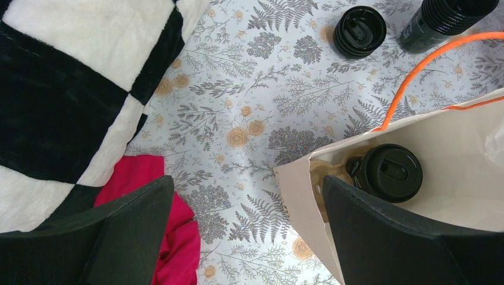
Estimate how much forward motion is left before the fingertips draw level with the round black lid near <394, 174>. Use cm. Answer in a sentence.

The remaining forward travel before the fingers are even with the round black lid near <394, 174> is 12 cm.

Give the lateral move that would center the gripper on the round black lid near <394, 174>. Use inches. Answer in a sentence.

The left/right displacement of the round black lid near <394, 174> relative to the tool tip is 8 in to the right.

